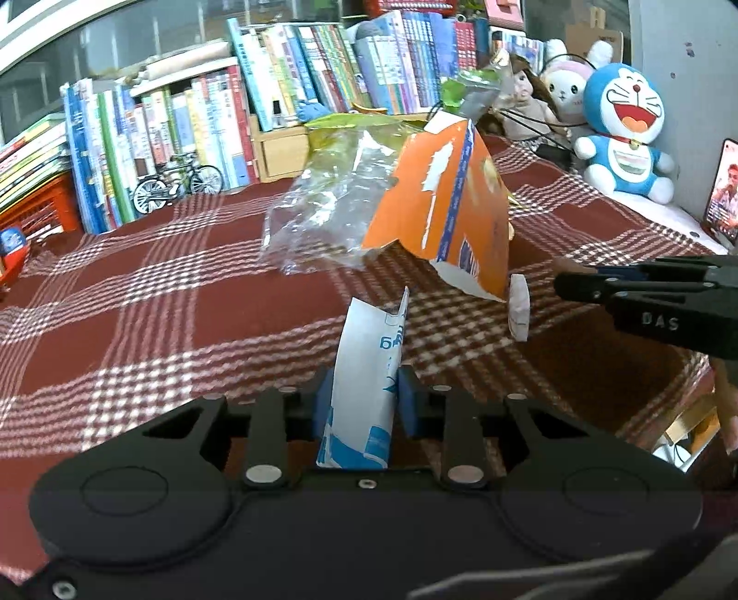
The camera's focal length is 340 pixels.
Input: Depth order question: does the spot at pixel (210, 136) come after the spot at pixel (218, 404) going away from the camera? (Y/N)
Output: Y.
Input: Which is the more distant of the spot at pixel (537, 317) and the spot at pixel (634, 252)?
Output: The spot at pixel (634, 252), by depth.
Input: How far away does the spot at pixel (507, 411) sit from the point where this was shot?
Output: It's about 0.088 m away.
